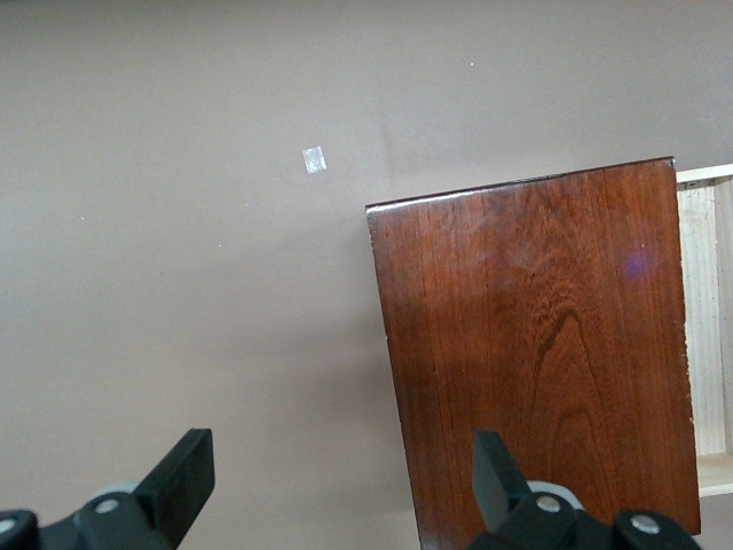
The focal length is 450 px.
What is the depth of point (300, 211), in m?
0.575
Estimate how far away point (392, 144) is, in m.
0.563
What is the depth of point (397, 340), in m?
0.380
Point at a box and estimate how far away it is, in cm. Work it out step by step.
Position in the image: (538, 345)
Edges: (393, 374), (685, 345)
Size in the image = √((685 - 393)² + (374 - 345)²) = 293 px
Physical size ≈ 25.2 cm
Distance = focal length × physical size / size in the image = 450 × 25.2 / 293 = 38.7 cm
